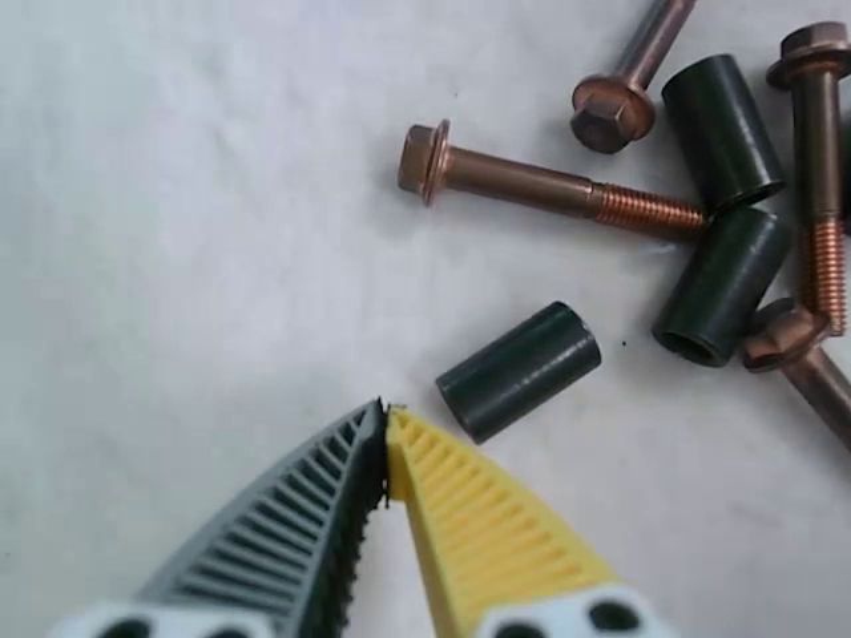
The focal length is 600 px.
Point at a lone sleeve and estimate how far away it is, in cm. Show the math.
Location: (519, 371)
Edges: (454, 414), (587, 327)
Span in the image = sqrt((587 - 454)^2 + (414 - 327)^2) = 159 px
Actual span ≈ 3.6 cm
Depth = focal length * actual span / span in the image = 600 * 3.6 / 159 = 13.6 cm
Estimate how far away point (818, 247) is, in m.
0.140
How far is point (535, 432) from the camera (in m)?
0.140
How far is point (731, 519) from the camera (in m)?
0.136
